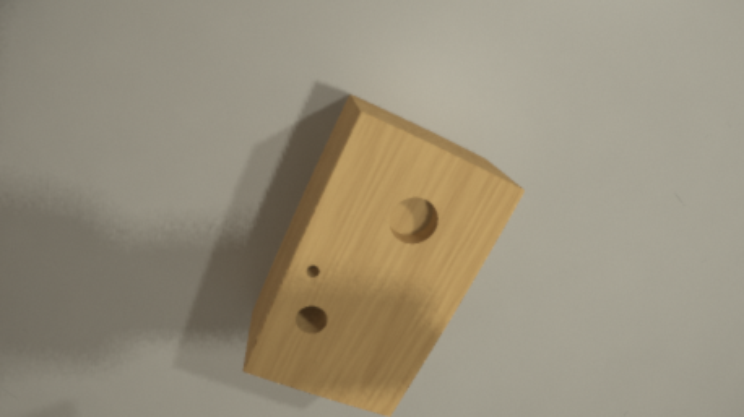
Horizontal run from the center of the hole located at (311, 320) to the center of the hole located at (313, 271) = 19 millimeters
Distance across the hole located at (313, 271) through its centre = 5 millimeters
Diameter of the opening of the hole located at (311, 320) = 11 millimeters
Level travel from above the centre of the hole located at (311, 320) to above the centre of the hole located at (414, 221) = 50 millimeters
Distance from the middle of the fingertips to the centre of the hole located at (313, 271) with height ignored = 39 millimeters
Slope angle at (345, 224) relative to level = 0°
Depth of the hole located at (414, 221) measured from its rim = 8 millimeters
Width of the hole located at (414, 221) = 16 millimeters
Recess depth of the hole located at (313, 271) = 8 millimeters
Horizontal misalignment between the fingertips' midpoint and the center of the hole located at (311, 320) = 25 millimeters
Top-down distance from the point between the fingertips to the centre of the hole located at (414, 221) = 54 millimeters
